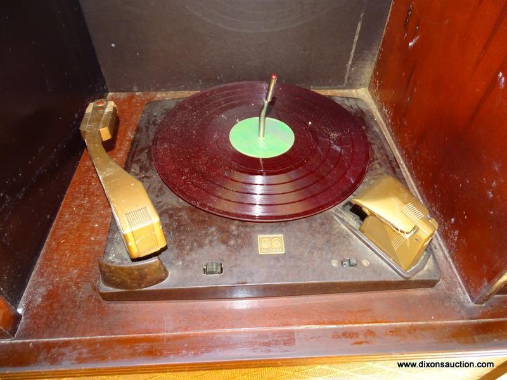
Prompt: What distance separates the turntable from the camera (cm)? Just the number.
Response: 66.4

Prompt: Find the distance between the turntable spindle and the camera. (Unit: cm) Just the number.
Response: 72.2

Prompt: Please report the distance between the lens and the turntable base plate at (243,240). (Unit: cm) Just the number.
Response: 64.2

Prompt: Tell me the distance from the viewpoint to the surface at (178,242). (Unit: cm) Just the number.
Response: 63.7

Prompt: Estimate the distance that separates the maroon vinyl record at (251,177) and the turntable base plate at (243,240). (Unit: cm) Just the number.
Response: 9.1

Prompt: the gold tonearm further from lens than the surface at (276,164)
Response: No

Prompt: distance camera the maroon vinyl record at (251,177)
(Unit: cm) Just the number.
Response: 68.5

